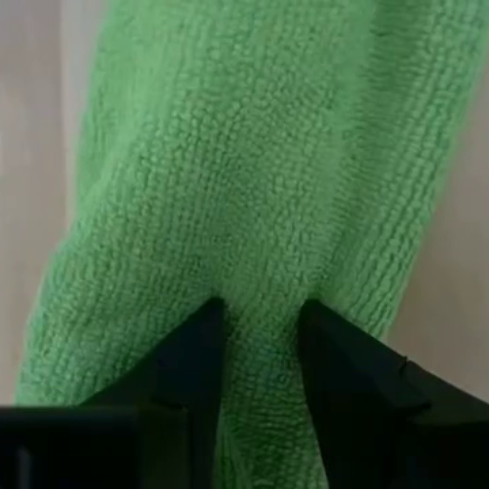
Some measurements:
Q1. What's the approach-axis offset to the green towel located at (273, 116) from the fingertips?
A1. That'd be 0.9 cm.

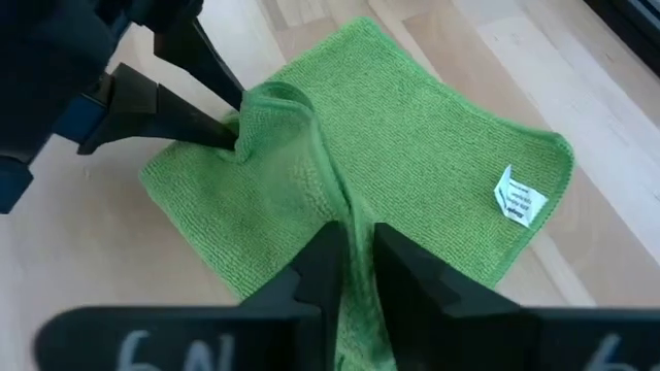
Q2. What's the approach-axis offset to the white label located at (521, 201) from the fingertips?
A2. That'd be 8.7 cm.

